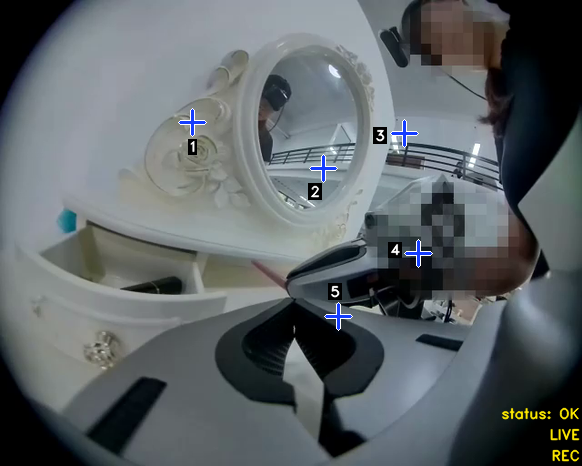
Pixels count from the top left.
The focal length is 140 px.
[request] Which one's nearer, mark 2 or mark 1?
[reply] Mark 1 sits closer.
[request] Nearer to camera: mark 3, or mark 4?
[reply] The closer one is mark 4.
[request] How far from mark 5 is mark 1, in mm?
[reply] 314mm
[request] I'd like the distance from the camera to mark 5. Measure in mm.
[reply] Mark 5 sits about 72mm away.
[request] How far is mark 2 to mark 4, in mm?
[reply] Just about 3807mm.
